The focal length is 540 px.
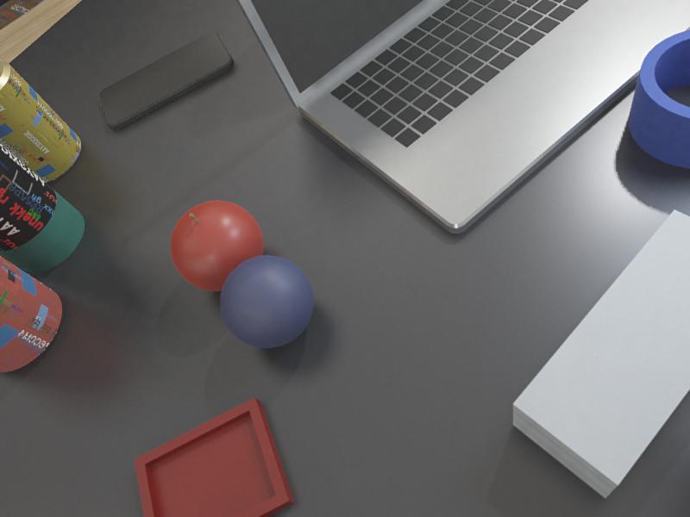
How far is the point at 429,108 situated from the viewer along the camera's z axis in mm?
478

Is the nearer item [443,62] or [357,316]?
[357,316]

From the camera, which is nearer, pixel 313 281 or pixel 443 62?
pixel 313 281

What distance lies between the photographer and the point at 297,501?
13.65 inches

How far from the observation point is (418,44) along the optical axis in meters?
0.523

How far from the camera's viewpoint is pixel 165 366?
42.5cm

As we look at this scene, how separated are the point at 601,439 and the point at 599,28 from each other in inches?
14.32

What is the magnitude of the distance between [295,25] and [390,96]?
0.105 metres

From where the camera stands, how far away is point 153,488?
372 millimetres

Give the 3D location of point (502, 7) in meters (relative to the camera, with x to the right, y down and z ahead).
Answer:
(0.151, -0.241, 0.519)

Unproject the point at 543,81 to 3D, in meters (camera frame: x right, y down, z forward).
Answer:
(0.168, -0.150, 0.459)

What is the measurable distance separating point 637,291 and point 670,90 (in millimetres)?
217

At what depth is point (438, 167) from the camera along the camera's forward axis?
44.1cm

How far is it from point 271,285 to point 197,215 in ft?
0.303

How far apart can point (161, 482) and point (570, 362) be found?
0.916ft

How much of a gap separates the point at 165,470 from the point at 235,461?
52mm

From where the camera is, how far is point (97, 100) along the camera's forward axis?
2.096 feet

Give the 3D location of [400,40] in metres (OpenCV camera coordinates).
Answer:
(0.055, -0.215, 0.533)

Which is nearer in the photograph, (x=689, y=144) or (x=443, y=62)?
(x=689, y=144)

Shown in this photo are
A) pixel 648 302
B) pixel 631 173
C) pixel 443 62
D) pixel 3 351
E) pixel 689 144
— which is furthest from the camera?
pixel 443 62

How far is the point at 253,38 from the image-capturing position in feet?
2.041

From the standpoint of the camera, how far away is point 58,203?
0.501m

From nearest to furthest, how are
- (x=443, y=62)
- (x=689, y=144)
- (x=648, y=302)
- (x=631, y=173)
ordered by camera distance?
(x=648, y=302)
(x=689, y=144)
(x=631, y=173)
(x=443, y=62)
